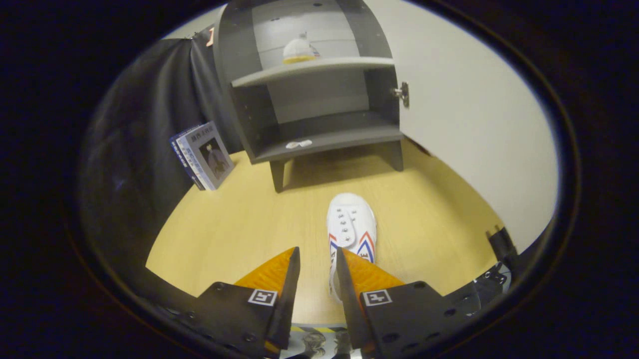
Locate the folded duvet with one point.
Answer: not in view
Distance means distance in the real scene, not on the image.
How far is it from point (382, 113) over to point (404, 127)? Roughly is fine. Spell it out.
Answer: nineteen centimetres
Locate a metal hinge with one point.
Answer: (402, 93)
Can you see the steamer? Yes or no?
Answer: no
From the camera, how far is the wooden floor at pixel (234, 219)? Roughly is fine. Spell it out.
Answer: thirty-seven centimetres
Find a grey shoe cabinet and give the pixel.
Answer: (319, 139)
Find a small white scrap and give the pixel.
Answer: (296, 144)
